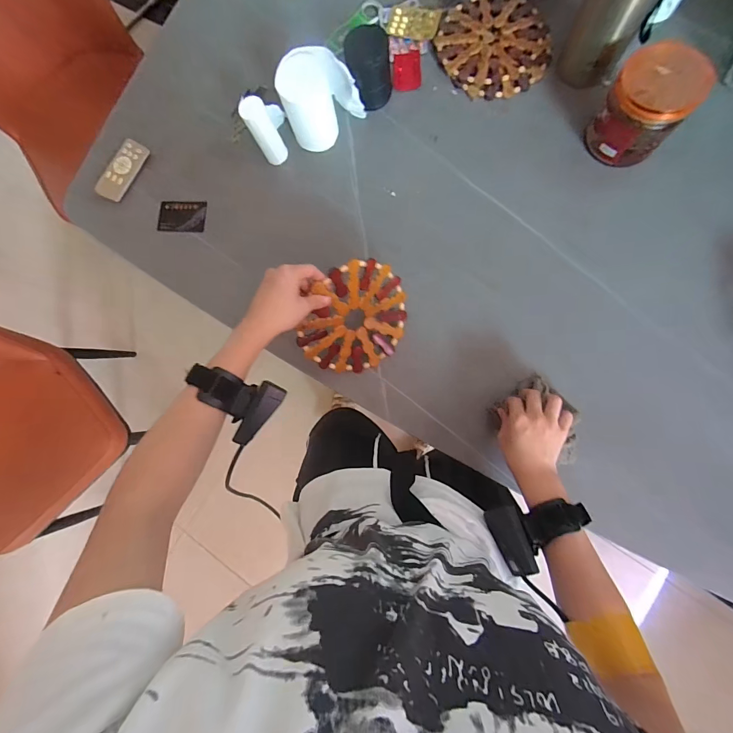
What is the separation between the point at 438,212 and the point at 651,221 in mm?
347

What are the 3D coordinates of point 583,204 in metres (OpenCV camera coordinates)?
(0.386, -0.292, 0.651)

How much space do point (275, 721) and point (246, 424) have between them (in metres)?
0.252

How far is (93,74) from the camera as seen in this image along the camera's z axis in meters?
0.919

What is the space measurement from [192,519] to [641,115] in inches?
54.95

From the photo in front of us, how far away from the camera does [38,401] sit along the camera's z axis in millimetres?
876

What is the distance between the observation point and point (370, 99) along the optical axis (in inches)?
21.63

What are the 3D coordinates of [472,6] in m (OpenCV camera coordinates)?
(0.163, -0.556, 0.553)

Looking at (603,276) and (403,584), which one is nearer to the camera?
(403,584)

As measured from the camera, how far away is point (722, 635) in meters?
1.277

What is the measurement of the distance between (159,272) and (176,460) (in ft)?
1.303

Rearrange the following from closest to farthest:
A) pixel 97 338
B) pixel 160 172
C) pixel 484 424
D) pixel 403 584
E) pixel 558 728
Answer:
pixel 558 728 → pixel 403 584 → pixel 484 424 → pixel 160 172 → pixel 97 338

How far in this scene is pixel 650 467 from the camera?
0.655 m

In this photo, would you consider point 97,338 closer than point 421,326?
No

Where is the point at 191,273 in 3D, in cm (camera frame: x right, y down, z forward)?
(-28.8, -15.4, 59.3)

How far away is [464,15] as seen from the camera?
554mm

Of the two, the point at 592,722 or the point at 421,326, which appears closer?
the point at 592,722

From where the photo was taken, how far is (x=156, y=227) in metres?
0.593

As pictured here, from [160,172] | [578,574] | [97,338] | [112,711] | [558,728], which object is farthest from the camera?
[97,338]

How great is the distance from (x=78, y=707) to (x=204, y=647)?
53mm

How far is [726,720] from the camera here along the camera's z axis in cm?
131.6

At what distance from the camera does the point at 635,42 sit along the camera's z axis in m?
0.481

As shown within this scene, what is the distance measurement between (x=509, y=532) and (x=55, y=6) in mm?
1400
